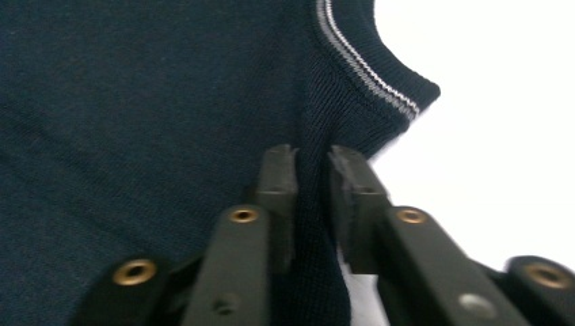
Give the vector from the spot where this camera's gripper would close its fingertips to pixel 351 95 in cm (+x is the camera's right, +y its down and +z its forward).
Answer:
(1.8, -3.5, 1.1)

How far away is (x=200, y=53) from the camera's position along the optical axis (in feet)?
0.505

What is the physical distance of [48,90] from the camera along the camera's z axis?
0.460 ft

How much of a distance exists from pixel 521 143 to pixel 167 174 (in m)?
0.151

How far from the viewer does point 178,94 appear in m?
0.138

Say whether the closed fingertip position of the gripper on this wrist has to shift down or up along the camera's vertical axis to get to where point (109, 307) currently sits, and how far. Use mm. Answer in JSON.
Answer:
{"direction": "down", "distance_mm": 18}

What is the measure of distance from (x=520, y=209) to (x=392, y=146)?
0.185ft

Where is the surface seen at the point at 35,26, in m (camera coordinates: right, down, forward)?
(-0.138, -0.075, 0.161)

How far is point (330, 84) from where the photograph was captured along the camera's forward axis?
0.127 metres

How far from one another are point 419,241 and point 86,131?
13.8 centimetres

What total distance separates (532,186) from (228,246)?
126 millimetres

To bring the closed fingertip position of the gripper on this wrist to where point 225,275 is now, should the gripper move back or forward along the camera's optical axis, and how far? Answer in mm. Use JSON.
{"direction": "back", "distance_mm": 58}

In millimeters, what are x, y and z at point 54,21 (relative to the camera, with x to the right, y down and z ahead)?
(-129, -79, 163)

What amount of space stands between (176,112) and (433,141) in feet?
0.370

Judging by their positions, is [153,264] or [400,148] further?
[400,148]

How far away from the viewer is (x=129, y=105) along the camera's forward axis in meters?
0.135

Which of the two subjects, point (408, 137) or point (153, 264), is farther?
point (408, 137)

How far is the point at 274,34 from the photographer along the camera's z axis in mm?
159

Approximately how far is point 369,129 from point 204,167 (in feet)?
0.220

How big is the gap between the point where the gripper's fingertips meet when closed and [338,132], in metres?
0.021

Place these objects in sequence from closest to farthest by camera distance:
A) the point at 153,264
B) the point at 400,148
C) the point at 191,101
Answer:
the point at 153,264 < the point at 400,148 < the point at 191,101

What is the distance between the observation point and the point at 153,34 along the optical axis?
0.160 m

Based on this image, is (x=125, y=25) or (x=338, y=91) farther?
(x=125, y=25)

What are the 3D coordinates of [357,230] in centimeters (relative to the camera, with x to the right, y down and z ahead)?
(1.8, 1.7, 7.6)

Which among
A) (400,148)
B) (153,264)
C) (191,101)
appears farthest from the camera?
(191,101)

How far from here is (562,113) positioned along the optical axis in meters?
0.135

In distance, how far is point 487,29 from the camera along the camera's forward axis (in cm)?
16.0
